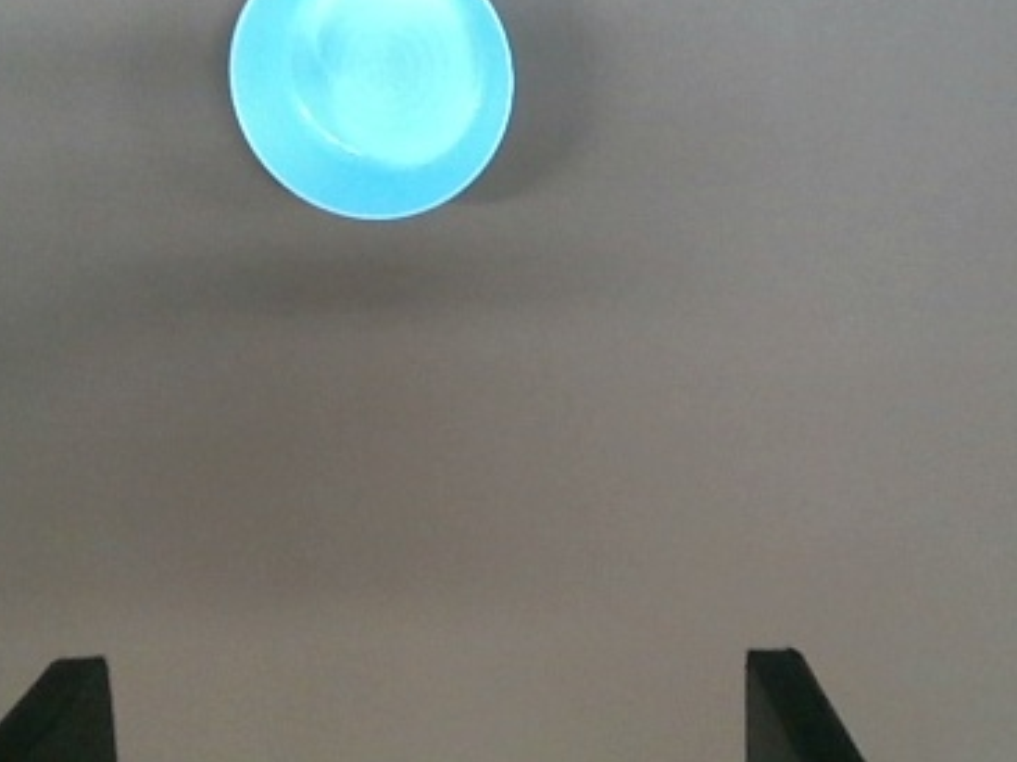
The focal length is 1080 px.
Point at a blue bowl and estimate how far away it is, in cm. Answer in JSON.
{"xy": [370, 73], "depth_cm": 49.6}
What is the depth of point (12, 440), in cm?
56.4
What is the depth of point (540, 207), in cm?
51.3
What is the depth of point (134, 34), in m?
0.49
